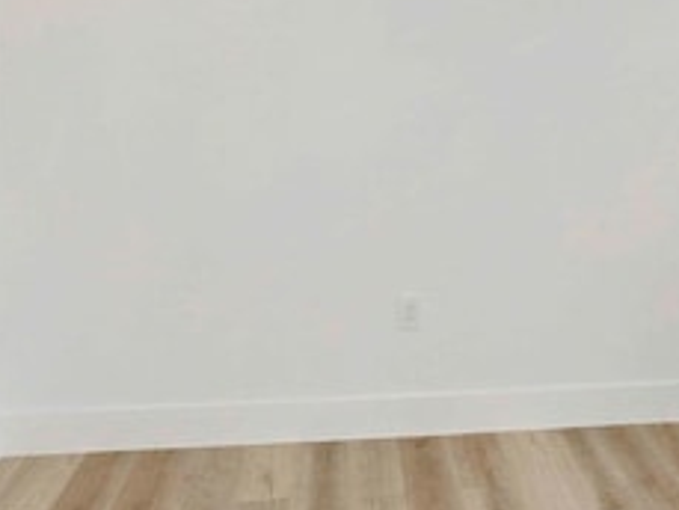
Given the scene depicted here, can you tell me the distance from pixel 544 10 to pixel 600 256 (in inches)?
36.6

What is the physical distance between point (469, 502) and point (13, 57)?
2.06 metres

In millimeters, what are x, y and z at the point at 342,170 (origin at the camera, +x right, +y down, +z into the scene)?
(23, -306, 3190)

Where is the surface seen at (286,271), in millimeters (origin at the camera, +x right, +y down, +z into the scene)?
(-164, 41, 3260)

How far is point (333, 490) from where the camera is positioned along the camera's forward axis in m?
2.97

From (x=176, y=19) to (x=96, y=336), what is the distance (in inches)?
43.6

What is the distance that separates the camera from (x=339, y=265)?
3252 mm

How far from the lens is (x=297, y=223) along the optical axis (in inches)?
127

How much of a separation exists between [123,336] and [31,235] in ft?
1.49

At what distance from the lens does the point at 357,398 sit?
333 centimetres

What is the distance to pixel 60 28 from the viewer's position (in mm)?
3125

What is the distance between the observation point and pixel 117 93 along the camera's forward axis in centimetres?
316

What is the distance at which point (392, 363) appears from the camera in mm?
3316

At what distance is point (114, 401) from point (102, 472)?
0.24 meters

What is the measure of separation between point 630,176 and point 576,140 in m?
0.24

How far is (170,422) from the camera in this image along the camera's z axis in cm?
335

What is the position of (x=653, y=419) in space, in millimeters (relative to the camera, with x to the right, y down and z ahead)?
(1177, 609, 3307)

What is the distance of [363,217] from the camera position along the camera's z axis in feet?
10.6
